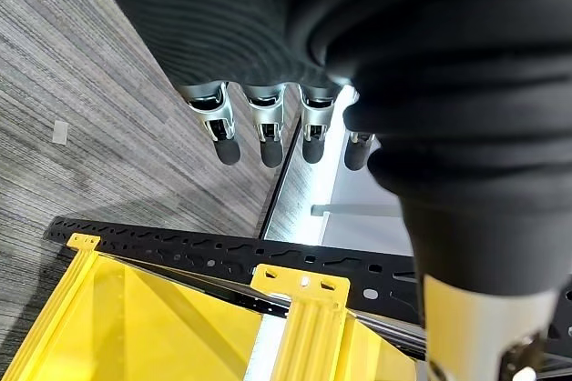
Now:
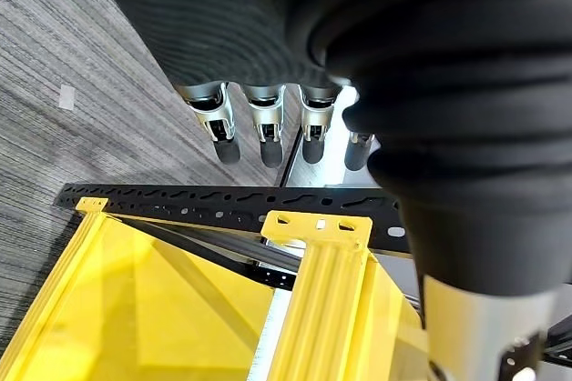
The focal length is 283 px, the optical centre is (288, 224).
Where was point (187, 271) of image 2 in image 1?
[176, 303]
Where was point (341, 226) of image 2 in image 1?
[322, 285]
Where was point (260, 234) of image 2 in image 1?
[250, 286]
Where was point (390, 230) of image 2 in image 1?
[365, 292]
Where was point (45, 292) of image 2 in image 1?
[35, 330]
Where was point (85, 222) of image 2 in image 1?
[77, 259]
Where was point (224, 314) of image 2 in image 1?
[212, 343]
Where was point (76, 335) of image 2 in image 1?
[65, 373]
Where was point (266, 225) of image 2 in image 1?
[255, 277]
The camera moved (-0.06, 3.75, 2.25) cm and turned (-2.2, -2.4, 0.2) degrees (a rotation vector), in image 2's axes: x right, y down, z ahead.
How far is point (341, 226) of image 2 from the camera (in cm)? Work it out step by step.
Match in image 1: (322, 285)
Lens distortion: small
Without the rotation = (322, 285) rotated by (2.2, 2.4, -0.2) degrees = (334, 274)
Disparity in y = 274 - 226 = 48 px
Pixels from centre = 274 - 224 = 50 px
Depth = (focal length × move down - pixels from centre × move ahead) / disparity = (283 × 3.75 - 50 × 2.25) / 48 = (1061.25 - 112.5) / 48 = 948.75 / 48 = 19.8 cm
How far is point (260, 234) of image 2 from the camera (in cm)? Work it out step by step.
Match in image 1: (250, 286)
Lens distortion: small
Without the rotation = (250, 286) rotated by (2.2, 2.4, -0.2) degrees = (262, 275)
Disparity in y = 275 - 234 = 41 px
Pixels from centre = 275 - 224 = 51 px
Depth = (focal length × move down - pixels from centre × move ahead) / disparity = (283 × 3.75 - 51 × 2.25) / 41 = (1061.25 - 114.75) / 41 = 946.5 / 41 = 23.1 cm
